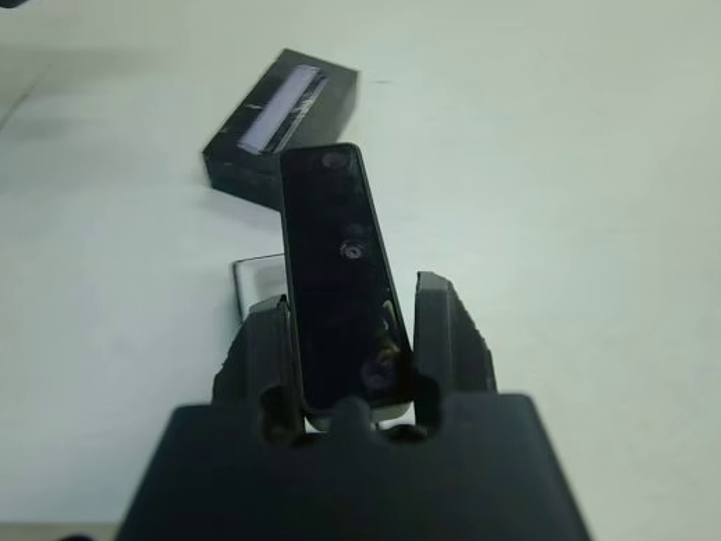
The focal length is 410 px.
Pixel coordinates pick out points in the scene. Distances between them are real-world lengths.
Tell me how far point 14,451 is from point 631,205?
14.53 inches

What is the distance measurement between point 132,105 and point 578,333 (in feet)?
1.006

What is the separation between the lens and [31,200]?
0.227 meters

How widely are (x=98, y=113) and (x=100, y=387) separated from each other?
0.603 feet

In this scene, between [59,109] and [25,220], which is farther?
[59,109]

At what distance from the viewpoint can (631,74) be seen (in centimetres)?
38.5

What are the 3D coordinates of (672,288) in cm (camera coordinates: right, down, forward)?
(19.1, 1.1, 25.1)

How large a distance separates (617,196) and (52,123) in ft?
1.213

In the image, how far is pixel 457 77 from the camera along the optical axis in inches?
13.59

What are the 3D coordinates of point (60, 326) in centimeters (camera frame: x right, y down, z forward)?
(-14.0, 2.6, 19.0)

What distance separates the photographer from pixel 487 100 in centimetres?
33.3

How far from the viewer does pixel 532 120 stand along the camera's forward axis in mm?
327

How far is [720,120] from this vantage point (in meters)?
0.364

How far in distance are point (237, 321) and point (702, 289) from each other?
27.7 centimetres

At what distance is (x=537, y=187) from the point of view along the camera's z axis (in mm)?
286

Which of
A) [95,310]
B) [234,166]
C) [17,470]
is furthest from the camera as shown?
[234,166]

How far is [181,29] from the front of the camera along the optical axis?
330mm

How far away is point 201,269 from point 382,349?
5.79 inches

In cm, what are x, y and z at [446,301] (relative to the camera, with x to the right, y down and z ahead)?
(2.0, 0.7, 9.6)

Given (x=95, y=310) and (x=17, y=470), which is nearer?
(x=17, y=470)

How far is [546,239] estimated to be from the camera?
26.0 centimetres

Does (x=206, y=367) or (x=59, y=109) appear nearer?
(x=206, y=367)

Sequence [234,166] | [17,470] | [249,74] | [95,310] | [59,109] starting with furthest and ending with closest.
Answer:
[249,74], [59,109], [234,166], [95,310], [17,470]
